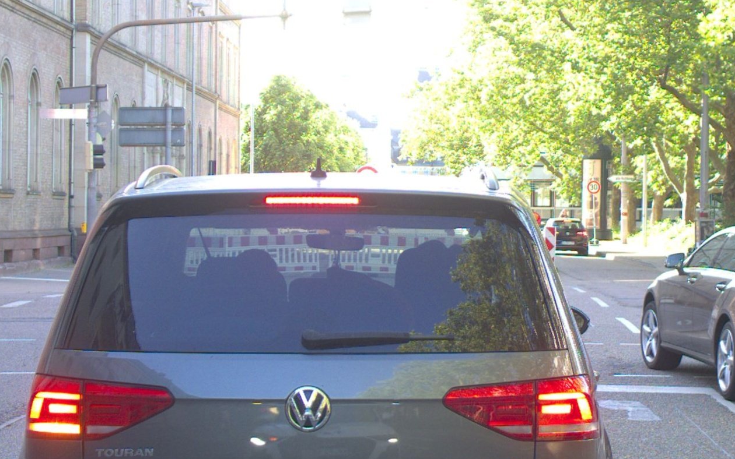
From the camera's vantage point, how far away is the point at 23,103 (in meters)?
43.6

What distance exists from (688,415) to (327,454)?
32.8ft

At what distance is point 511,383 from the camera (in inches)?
211

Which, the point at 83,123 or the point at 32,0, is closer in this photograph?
the point at 32,0

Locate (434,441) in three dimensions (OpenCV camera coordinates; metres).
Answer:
(0.18, 0.56, 5.31)

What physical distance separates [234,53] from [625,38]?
23.5m

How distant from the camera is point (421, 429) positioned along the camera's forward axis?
5350mm

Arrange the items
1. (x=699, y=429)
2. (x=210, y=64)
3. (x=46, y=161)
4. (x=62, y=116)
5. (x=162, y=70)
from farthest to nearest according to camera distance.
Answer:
1. (x=210, y=64)
2. (x=162, y=70)
3. (x=46, y=161)
4. (x=62, y=116)
5. (x=699, y=429)

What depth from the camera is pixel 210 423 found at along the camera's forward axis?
535 centimetres

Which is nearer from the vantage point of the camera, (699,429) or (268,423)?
(268,423)

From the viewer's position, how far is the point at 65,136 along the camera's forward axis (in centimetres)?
4746

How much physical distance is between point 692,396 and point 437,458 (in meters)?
11.1

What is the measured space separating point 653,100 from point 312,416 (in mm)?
60991

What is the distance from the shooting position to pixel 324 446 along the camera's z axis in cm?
524

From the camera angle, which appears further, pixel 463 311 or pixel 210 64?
pixel 210 64

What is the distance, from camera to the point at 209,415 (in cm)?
533

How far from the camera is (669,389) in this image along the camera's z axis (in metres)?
16.8

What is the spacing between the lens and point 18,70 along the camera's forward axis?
42.2m

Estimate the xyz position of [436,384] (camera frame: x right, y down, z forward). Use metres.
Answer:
(0.18, 0.41, 5.32)

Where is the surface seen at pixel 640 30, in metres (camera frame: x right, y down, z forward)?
(8.05, -5.85, 58.89)

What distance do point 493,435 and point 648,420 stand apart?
30.6 feet

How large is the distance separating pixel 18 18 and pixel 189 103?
24906mm

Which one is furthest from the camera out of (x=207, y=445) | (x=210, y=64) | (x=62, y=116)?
(x=210, y=64)
